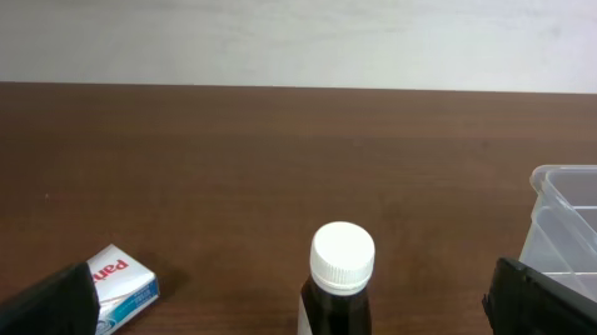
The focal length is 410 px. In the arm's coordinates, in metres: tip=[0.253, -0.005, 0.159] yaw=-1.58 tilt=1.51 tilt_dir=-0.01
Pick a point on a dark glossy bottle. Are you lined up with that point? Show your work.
Dark glossy bottle: at (336, 306)
Going straight down, the gripper lands: below the image
Gap right in the image ~ 0.021 m
Gap up in the image ~ 0.059 m
Image right, in the arm's axes = (cos(yaw), sin(yaw)) = (cos(-1.58), sin(-1.58)) = (-0.009, -1.000)
Image up, in the arm's axes = (-sin(yaw), cos(yaw)) = (1.000, -0.009)
Move = gap right * image right + gap up * image up = 0.021 * (-0.009, -1.000) + 0.059 * (1.000, -0.009) = (0.059, -0.022) m
New position = tip + move = (0.253, -0.005) + (0.059, -0.022) = (0.312, -0.027) m
Distance to move = sqrt(0.059**2 + (-0.022)**2) = 0.063 m
Lined up (within 0.02 m)? 0.063 >= 0.02, so no
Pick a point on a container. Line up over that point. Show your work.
Container: at (580, 233)
Going straight down, the gripper lands: below the image
Gap right in the image ~ 0.159 m
Gap up in the image ~ 0.102 m
Image right, in the arm's axes = (cos(yaw), sin(yaw)) = (cos(-1.58), sin(-1.58)) = (-0.009, -1.000)
Image up, in the arm's axes = (-sin(yaw), cos(yaw)) = (1.000, -0.009)
Move = gap right * image right + gap up * image up = 0.159 * (-0.009, -1.000) + 0.102 * (1.000, -0.009) = (0.101, -0.160) m
New position = tip + move = (0.253, -0.005) + (0.101, -0.160) = (0.354, -0.165) m
Distance to move = sqrt(0.101**2 + (-0.160)**2) = 0.189 m
Lined up already (within 0.02 m)? 0.189 >= 0.02, so no
